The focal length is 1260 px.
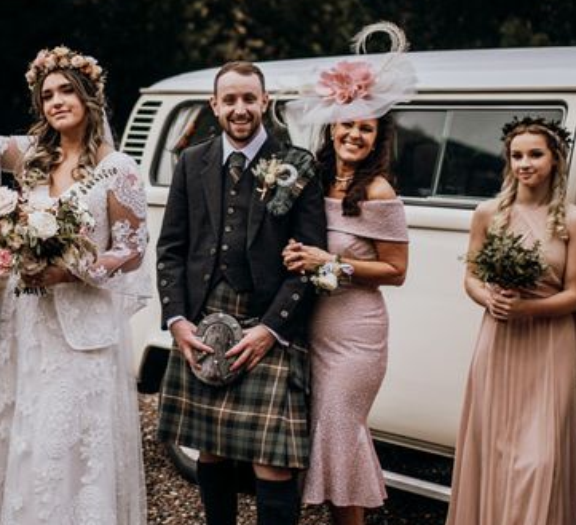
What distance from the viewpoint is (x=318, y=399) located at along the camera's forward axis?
5.06 m

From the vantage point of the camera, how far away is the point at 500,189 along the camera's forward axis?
585 centimetres

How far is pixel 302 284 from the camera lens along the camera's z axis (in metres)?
4.91

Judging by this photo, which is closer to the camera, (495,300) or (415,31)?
(495,300)

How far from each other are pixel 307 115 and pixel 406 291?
1.26m

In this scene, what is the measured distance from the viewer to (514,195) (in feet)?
17.6

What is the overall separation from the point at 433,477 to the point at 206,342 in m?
2.54

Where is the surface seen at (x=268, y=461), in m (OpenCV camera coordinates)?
(-0.07, 0.77, 4.90)

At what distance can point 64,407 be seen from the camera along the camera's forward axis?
4904 millimetres

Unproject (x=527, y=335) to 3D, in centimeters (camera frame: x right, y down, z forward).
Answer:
(100, 31, 533)

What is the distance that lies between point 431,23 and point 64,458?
12.5 meters

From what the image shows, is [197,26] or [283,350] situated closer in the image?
[283,350]

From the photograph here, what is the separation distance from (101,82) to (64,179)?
17.9 inches

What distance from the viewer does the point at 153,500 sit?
7.01 meters

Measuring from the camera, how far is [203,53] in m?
19.1

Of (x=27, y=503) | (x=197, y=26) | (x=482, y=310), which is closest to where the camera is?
(x=27, y=503)

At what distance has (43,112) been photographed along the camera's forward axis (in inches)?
200

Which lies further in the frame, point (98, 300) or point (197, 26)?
point (197, 26)

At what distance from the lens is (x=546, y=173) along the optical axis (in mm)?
5275

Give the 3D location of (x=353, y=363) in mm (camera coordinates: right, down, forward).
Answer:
(259, 397, 5031)

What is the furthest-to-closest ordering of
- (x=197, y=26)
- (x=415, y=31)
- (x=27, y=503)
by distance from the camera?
(x=197, y=26)
(x=415, y=31)
(x=27, y=503)

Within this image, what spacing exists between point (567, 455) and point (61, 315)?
2127 mm

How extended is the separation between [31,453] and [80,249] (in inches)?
32.2
